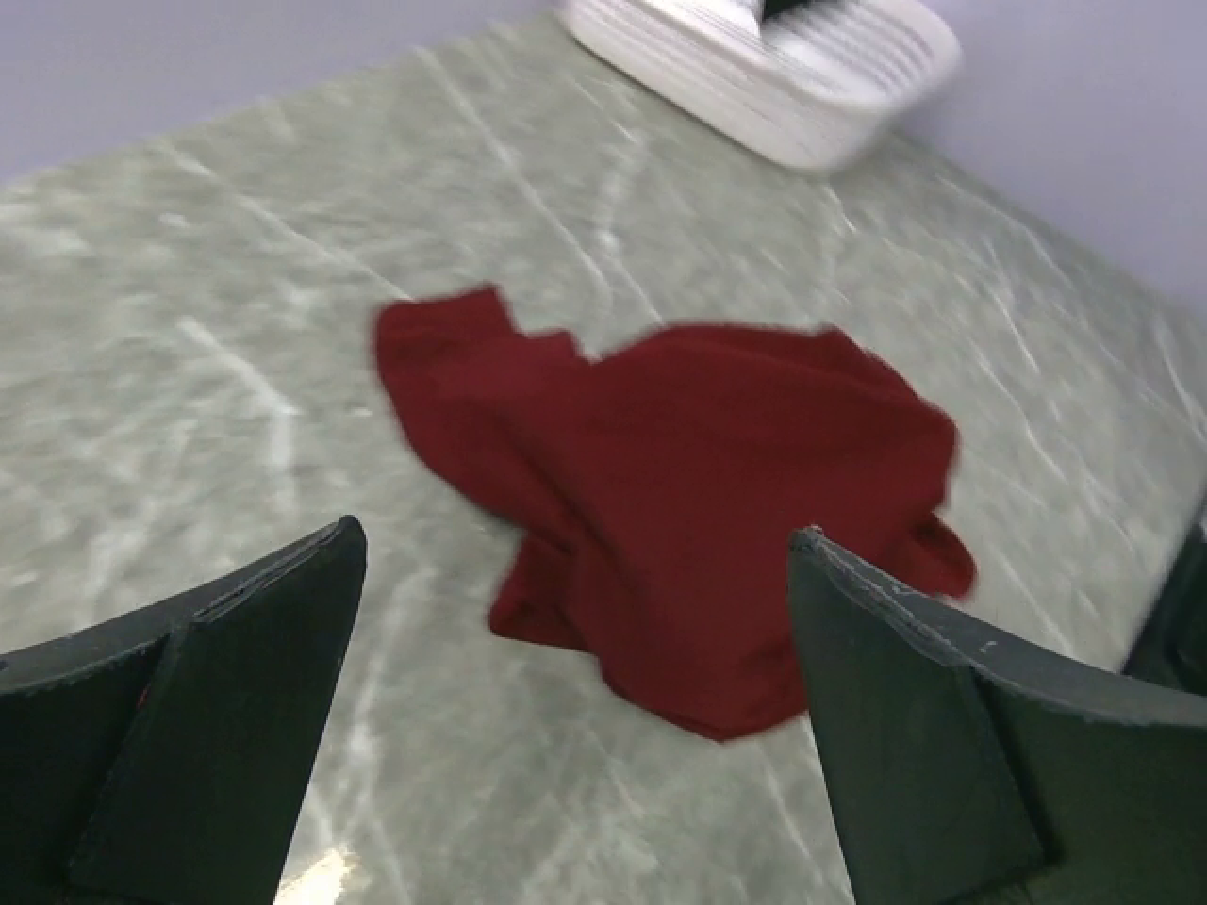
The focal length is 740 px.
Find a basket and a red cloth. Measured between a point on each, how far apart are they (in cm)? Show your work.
Basket: at (806, 89), depth ≈ 56.1 cm
Red cloth: at (661, 470), depth ≈ 33.7 cm
Offset across the image ≈ 31.5 cm
Depth offset = 56.1 - 33.7 = 22.4 cm
Distance = √(offset across the image² + depth offset²) = √(31.5² + 22.4²) = 38.7 cm
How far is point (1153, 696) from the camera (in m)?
0.071
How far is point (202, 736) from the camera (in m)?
0.091
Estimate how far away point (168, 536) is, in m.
0.369
